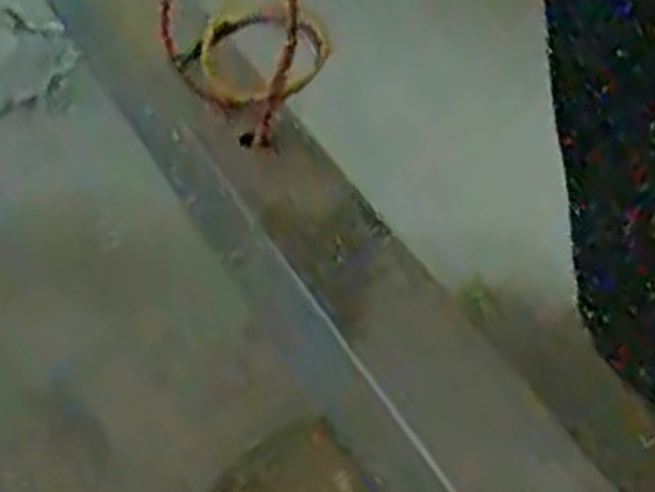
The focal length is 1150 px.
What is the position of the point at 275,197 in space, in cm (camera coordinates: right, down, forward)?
(-2.2, -2.1, 49.6)

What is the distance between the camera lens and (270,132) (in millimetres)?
484

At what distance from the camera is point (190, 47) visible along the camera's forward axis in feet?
1.57

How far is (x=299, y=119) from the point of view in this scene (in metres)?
0.49

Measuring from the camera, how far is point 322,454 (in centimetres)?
41.2

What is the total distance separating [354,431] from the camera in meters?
0.42

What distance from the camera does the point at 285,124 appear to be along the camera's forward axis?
1.602ft

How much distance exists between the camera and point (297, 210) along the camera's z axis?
1.666 feet

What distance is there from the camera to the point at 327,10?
0.49 metres

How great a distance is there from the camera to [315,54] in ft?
1.61
